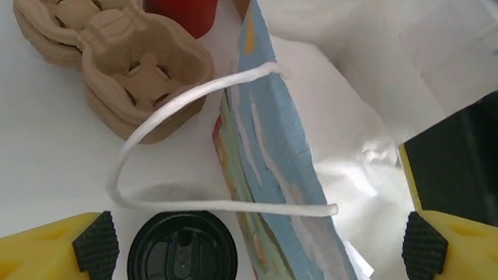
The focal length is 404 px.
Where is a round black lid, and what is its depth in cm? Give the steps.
Location: (182, 267)
Opposite edges: (127, 272), (237, 264)
Apparent size = √((237 − 127)² + (272 − 264)²) = 110 px
True size ≈ 9.3 cm
Depth = focal length × true size / apparent size = 404 × 9.3 / 110 = 34.2 cm
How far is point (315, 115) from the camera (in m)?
0.27
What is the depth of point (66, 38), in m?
0.36
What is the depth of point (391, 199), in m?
0.26
